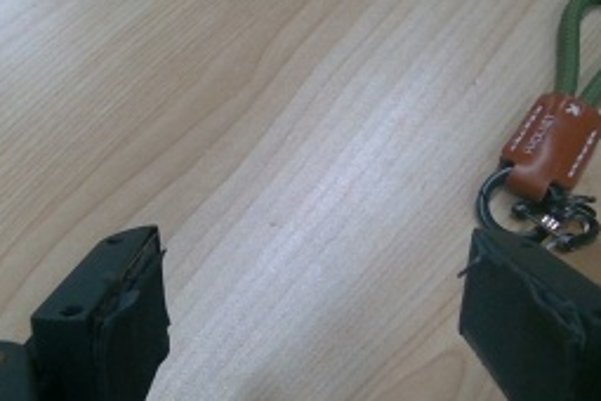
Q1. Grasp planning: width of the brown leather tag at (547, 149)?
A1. That'd be about 2.5 centimetres.

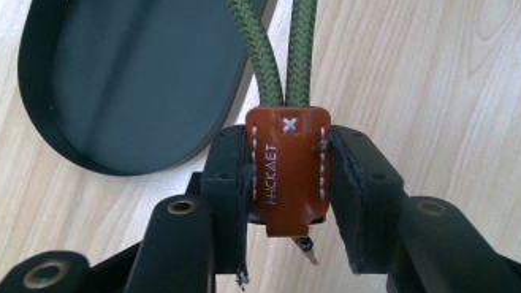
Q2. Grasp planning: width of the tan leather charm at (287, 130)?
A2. That'd be about 2.1 centimetres.

